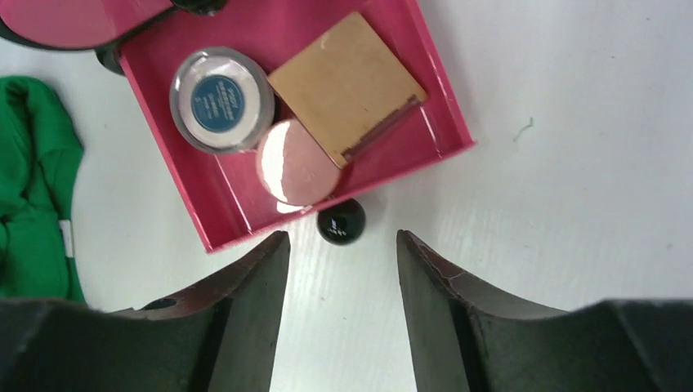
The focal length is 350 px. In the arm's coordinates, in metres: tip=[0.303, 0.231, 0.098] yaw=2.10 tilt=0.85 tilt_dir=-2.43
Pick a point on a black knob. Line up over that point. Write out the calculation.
Black knob: at (342, 218)
Spot straight below the gripper: (362, 219)
Offset right in the image ≈ -0.011 m
Offset up in the image ≈ 0.002 m
Image right, in the arm's axes = (cos(yaw), sin(yaw)) = (cos(2.10), sin(2.10)) = (-0.505, 0.863)
Image up, in the arm's axes = (-sin(yaw), cos(yaw)) = (-0.863, -0.505)
Move = offset right * image right + offset up * image up = -0.011 * (-0.505, 0.863) + 0.002 * (-0.863, -0.505) = (0.004, -0.011) m
Target = tip + move = (0.303, 0.231) + (0.004, -0.011) = (0.307, 0.220) m
Distance to move = sqrt(0.004^2 + (-0.011)^2) = 0.012 m
Lined up to begin with (within 0.02 m)? 0.012 < 0.02, so yes
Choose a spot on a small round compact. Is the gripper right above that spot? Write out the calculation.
Small round compact: at (222, 94)
Spot straight below the gripper: (362, 219)
Offset right in the image ≈ -0.084 m
Offset up in the image ≈ 0.075 m
Image right, in the arm's axes = (cos(yaw), sin(yaw)) = (cos(2.10), sin(2.10)) = (-0.505, 0.863)
Image up, in the arm's axes = (-sin(yaw), cos(yaw)) = (-0.863, -0.505)
Move = offset right * image right + offset up * image up = -0.084 * (-0.505, 0.863) + 0.075 * (-0.863, -0.505) = (-0.022, -0.110) m
Target = tip + move = (0.303, 0.231) + (-0.022, -0.110) = (0.281, 0.121) m
Distance to move = sqrt((-0.022)^2 + (-0.110)^2) = 0.112 m
Lined up (within 0.02 m)? 0.112 >= 0.02, so no
